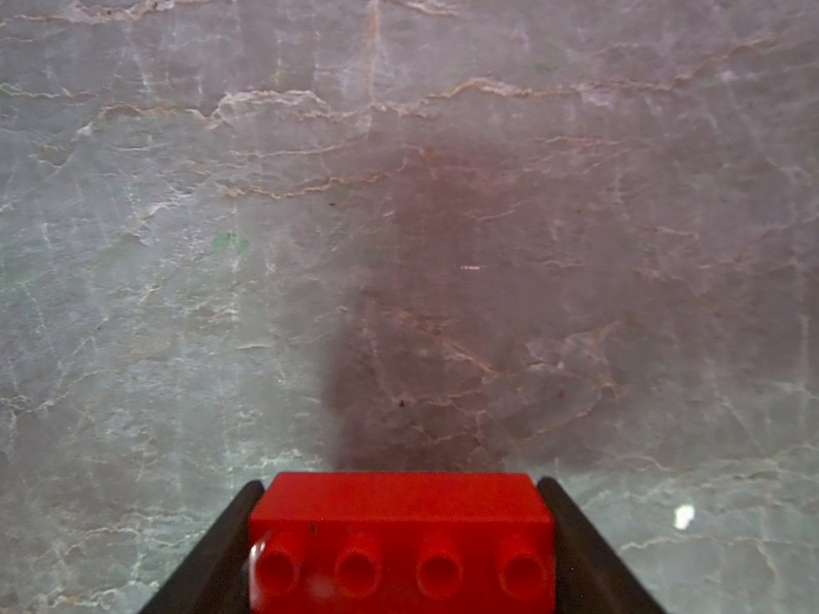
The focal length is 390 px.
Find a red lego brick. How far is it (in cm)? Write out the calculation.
Location: (383, 555)
Edges: (250, 555), (553, 555)
Size in the image = 553 - 250 = 303 px
Actual size ≈ 5.9 cm
Depth = focal length * actual size / size in the image = 390 * 5.9 / 303 = 7.6 cm
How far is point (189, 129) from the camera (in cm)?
13.5
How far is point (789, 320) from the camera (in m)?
0.122
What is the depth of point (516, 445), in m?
0.124
